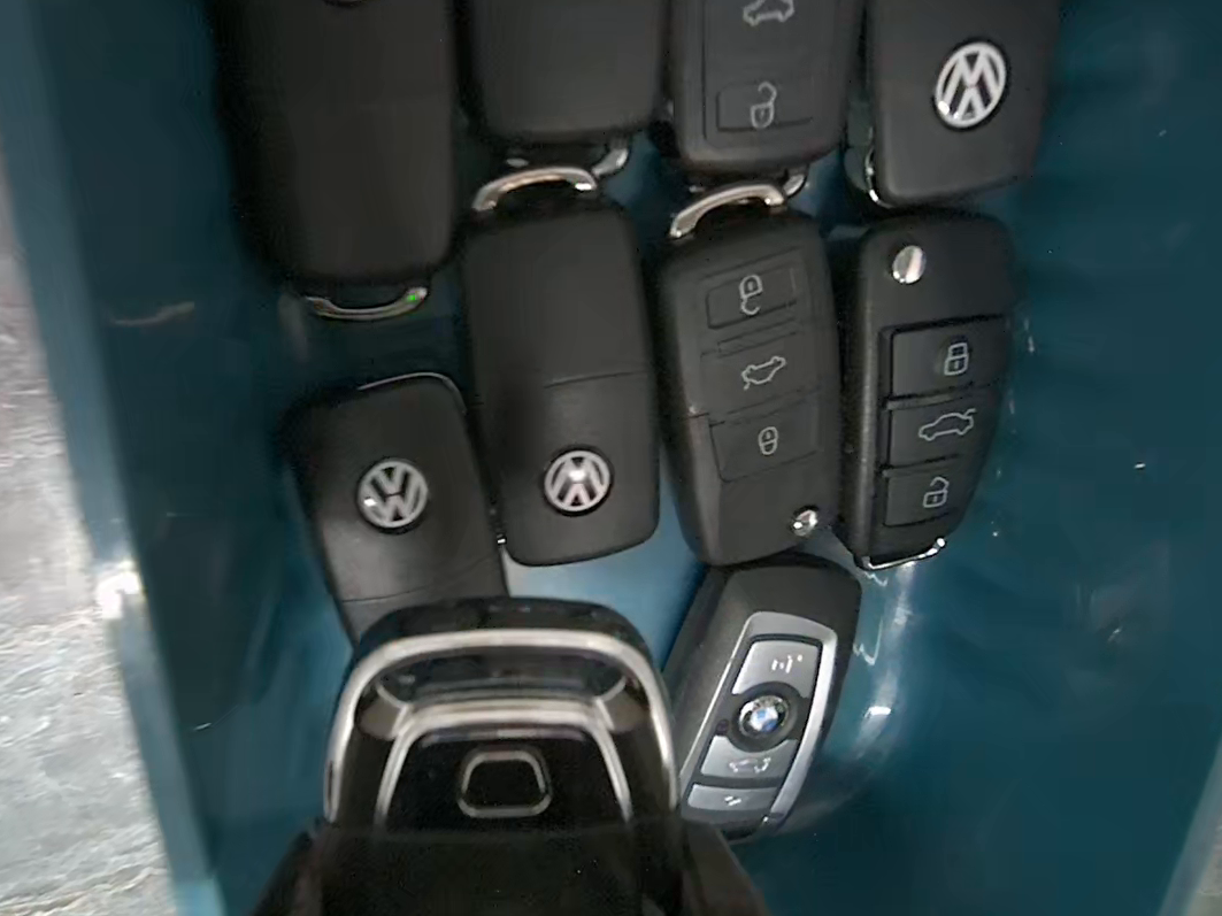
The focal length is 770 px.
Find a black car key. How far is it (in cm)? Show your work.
Location: (932, 290)
Edge pixels: (905, 559), (940, 212)
Apparent size = √((940 - 905)² + (559 - 212)²) = 349 px
Physical size ≈ 6.5 cm
Depth = focal length · physical size / apparent size = 770 · 6.5 / 349 = 14.3 cm
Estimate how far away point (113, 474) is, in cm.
8.1
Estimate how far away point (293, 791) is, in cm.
13.4
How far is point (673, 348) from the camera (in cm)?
13.8
